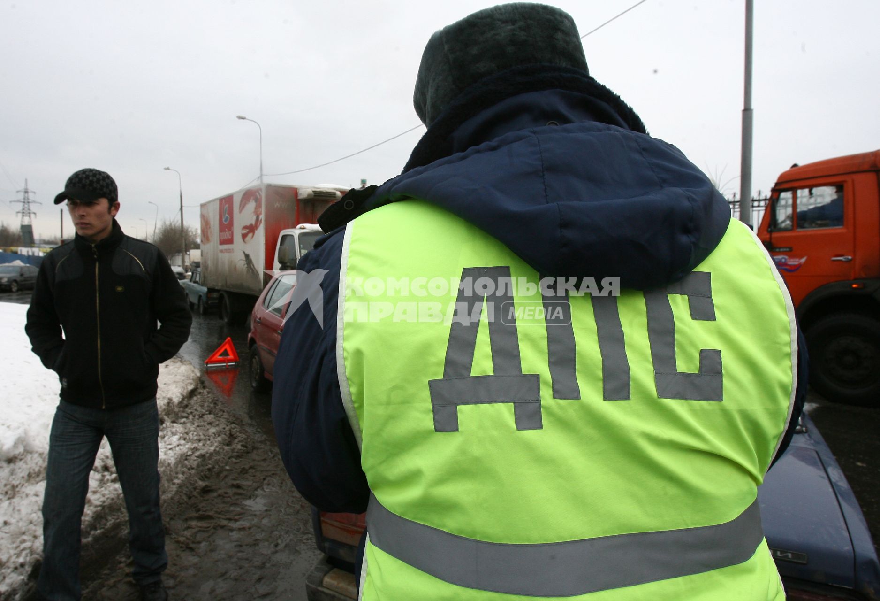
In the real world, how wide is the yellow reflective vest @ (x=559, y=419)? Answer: 61 cm
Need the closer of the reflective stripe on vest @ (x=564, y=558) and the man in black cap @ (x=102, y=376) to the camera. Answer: the reflective stripe on vest
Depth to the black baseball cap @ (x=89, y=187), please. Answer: 212 cm
